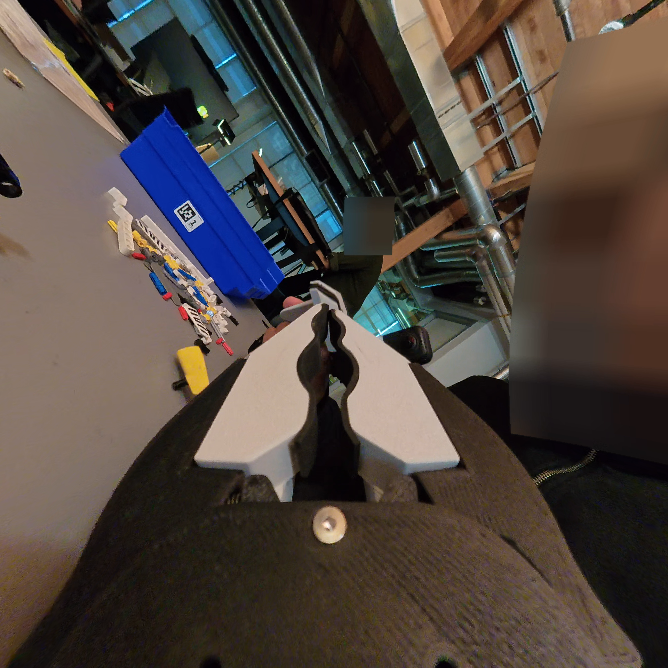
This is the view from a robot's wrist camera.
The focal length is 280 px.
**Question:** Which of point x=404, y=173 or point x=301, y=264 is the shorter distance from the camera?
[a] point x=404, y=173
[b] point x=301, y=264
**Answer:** [b] point x=301, y=264

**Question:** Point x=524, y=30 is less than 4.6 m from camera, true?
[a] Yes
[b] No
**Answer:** [a] Yes

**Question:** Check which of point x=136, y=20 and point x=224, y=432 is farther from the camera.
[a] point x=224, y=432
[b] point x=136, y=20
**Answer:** [b] point x=136, y=20

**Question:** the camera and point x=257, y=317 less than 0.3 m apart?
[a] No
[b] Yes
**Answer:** [a] No

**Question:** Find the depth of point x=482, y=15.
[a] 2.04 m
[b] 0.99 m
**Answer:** [a] 2.04 m

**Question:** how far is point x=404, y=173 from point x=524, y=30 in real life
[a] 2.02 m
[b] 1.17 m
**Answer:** [a] 2.02 m

